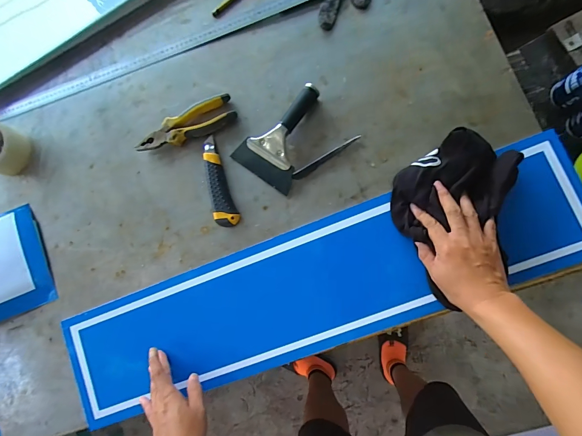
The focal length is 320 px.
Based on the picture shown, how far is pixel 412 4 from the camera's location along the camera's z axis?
55.2cm

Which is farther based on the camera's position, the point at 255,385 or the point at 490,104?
the point at 255,385

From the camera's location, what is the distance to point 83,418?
582 mm

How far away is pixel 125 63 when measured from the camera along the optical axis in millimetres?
626

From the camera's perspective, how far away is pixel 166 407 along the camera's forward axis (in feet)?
1.514

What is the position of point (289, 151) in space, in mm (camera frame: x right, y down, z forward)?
(-2, -116, 563)

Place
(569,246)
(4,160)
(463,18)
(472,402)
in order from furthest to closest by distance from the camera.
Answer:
(472,402) > (4,160) > (463,18) > (569,246)

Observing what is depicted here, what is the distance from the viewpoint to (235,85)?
59.0cm

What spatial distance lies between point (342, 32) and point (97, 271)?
0.623m

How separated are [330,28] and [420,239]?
1.309 feet

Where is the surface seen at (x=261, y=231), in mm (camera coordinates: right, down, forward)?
(-52, 23, 561)

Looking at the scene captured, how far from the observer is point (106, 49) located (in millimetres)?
633

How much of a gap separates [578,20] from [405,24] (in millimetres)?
399

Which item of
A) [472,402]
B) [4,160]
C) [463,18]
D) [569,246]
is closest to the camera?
[569,246]

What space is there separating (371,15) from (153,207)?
51.9cm

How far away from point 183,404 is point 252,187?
0.352 metres

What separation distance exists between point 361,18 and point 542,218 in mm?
446

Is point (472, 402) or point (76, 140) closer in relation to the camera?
point (76, 140)

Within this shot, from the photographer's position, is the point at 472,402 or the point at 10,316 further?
the point at 472,402

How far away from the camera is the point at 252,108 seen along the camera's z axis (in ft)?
1.907

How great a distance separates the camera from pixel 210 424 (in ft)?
4.101

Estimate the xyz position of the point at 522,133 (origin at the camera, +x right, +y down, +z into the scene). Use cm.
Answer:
(36.8, -13.4, 51.1)

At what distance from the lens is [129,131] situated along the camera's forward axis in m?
0.613
